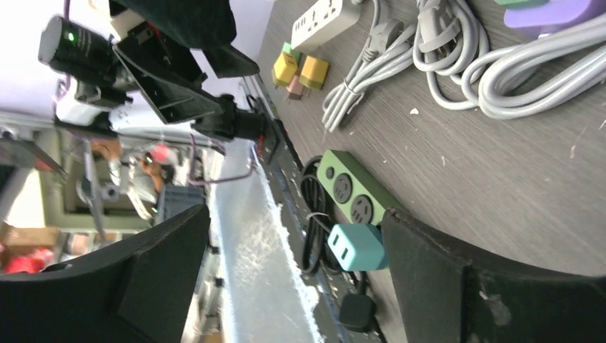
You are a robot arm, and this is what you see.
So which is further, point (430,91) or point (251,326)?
Point (251,326)
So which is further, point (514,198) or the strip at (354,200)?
The strip at (354,200)
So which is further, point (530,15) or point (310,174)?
Point (310,174)
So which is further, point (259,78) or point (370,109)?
Point (259,78)
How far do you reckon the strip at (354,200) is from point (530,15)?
Approximately 213 mm
